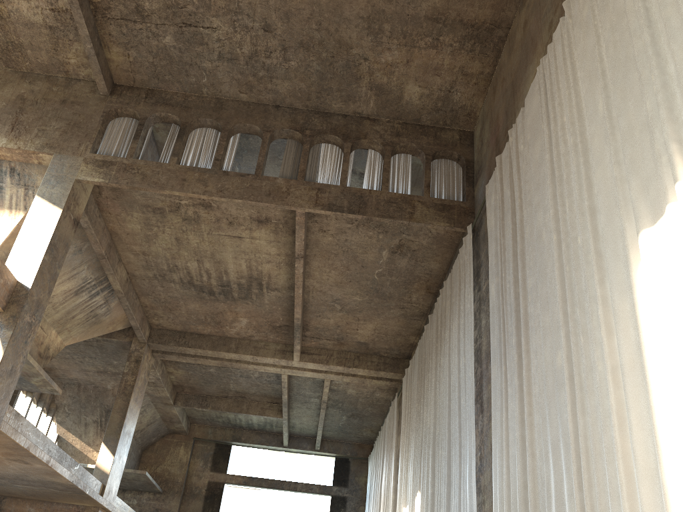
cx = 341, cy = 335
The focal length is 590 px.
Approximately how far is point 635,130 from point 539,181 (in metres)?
2.47

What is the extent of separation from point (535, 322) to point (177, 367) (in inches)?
628

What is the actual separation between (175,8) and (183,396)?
49.0 feet

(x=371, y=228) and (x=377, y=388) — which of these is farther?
(x=377, y=388)

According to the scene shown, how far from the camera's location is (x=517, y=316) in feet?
26.0

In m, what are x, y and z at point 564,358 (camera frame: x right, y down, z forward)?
(2.31, 0.24, 6.07)

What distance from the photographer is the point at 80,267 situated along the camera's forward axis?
1456 centimetres

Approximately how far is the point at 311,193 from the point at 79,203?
4.68m

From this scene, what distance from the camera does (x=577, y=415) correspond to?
222 inches

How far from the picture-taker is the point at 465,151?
1274 cm

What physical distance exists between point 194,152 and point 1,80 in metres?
4.48

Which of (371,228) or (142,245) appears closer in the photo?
(371,228)

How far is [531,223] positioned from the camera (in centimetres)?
782

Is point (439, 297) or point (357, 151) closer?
point (439, 297)

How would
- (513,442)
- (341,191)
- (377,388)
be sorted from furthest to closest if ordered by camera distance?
(377,388) > (341,191) > (513,442)

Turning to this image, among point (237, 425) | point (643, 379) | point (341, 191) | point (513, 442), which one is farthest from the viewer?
point (237, 425)

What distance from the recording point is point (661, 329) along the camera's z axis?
441 cm

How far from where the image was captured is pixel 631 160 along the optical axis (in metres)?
5.21

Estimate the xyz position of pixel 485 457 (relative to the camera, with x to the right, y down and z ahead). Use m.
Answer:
(2.25, 1.92, 9.17)

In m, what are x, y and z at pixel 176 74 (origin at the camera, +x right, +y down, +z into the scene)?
(-3.51, -5.56, 12.48)

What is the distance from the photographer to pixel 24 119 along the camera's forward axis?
39.9 feet

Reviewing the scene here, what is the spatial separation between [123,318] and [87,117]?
21.6 feet

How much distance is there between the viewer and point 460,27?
1094cm
